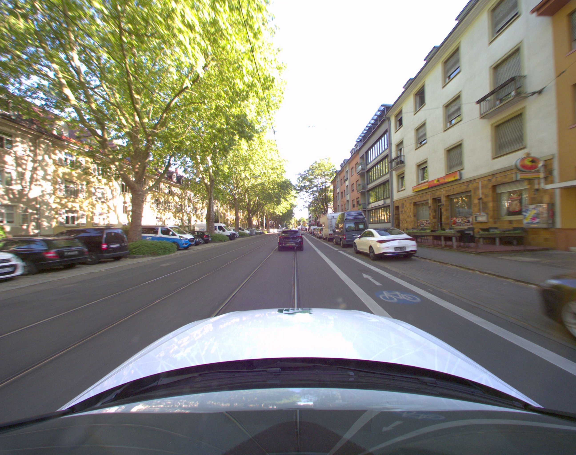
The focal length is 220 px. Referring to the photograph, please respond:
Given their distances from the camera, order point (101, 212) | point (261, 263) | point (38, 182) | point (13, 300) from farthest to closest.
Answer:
point (101, 212) > point (38, 182) > point (261, 263) > point (13, 300)

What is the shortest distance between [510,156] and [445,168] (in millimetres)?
4567

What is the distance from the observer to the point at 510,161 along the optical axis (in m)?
10.8

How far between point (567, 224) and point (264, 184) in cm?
3417

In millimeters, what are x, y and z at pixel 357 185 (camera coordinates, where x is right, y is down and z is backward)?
(11112, -6798, -36421)

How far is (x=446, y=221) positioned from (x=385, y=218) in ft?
35.1

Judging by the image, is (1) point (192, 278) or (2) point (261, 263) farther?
(2) point (261, 263)

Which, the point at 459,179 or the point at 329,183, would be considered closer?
the point at 459,179

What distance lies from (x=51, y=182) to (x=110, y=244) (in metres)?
16.6

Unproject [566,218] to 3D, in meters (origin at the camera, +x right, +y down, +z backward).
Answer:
(10.90, -0.30, -8.55)

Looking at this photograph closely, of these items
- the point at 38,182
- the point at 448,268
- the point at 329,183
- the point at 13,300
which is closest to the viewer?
the point at 13,300

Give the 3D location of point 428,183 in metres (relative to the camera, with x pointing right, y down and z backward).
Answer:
(10.67, -3.27, -16.81)

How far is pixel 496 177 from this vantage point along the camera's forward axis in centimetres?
1144

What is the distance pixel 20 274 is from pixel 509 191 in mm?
21308

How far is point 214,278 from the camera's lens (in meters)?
6.81

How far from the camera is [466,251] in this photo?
31.8 feet

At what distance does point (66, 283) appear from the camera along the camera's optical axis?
23.1 feet

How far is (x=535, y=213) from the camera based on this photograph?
930 cm

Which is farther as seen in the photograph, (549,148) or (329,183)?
(329,183)

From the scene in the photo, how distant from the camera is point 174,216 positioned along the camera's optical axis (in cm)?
4053

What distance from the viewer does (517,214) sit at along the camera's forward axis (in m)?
10.7

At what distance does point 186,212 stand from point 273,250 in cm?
3666

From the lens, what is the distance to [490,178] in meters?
11.8
